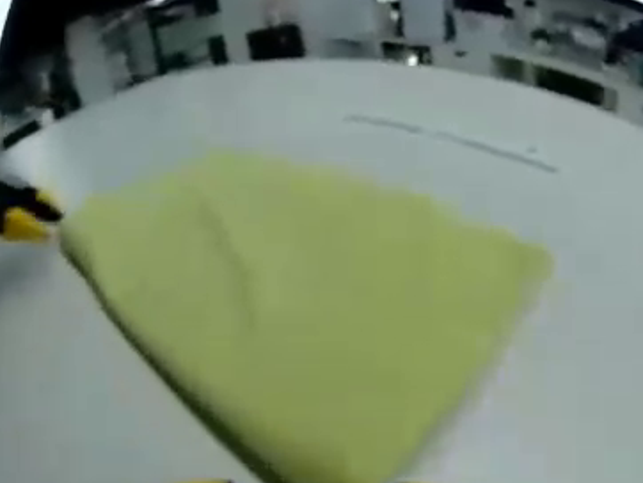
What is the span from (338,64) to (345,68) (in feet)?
0.28

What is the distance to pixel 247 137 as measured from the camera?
0.48 metres

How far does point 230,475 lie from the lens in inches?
4.88

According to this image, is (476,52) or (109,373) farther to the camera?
(476,52)

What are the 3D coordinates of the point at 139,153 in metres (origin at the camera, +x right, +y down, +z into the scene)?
(-0.268, -0.142, 0.505)

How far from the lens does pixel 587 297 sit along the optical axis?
193mm

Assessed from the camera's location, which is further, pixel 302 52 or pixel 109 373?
pixel 302 52

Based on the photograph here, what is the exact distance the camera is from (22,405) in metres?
0.15

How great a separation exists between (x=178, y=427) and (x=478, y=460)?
132 mm

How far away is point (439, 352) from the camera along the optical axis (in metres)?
0.17

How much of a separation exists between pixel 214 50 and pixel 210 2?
0.45 m

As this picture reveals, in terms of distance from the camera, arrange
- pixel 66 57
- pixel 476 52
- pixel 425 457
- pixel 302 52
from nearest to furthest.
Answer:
1. pixel 425 457
2. pixel 476 52
3. pixel 302 52
4. pixel 66 57

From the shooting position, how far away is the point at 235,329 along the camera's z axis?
19.3 centimetres

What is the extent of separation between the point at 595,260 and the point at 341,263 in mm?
192

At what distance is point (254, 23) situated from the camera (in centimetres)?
242.2

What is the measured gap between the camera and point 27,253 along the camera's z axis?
307mm

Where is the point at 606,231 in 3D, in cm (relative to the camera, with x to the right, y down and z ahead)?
(24.5, -2.2, 25.5)

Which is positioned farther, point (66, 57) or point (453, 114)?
point (66, 57)

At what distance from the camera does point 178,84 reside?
1194 mm

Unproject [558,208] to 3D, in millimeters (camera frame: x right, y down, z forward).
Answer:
(210, -39, 285)

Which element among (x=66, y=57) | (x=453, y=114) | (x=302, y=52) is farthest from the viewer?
(x=66, y=57)

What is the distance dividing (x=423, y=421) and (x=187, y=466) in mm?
102

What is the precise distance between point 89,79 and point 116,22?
3.264ft
